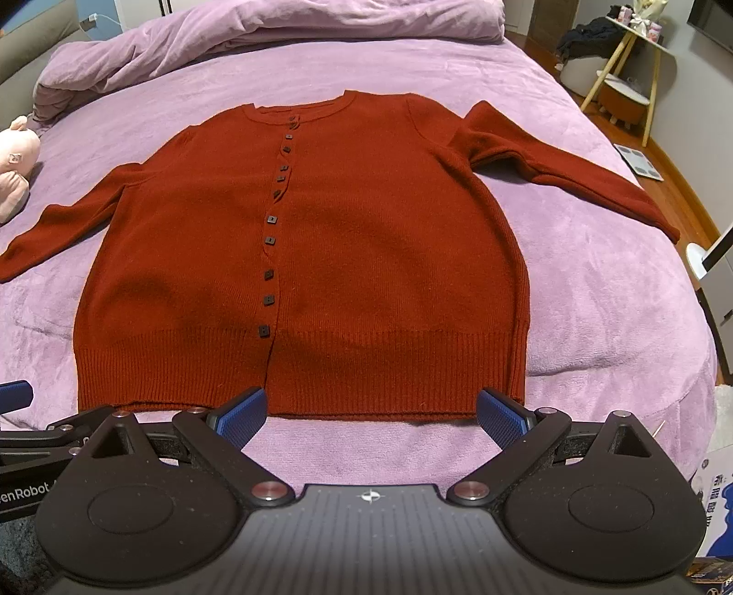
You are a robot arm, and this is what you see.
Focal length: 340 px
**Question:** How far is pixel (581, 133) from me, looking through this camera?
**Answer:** 46.0 cm

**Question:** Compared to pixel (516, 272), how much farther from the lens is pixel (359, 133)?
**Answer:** 14.2 cm

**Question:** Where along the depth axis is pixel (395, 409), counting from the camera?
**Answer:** 25.1 cm

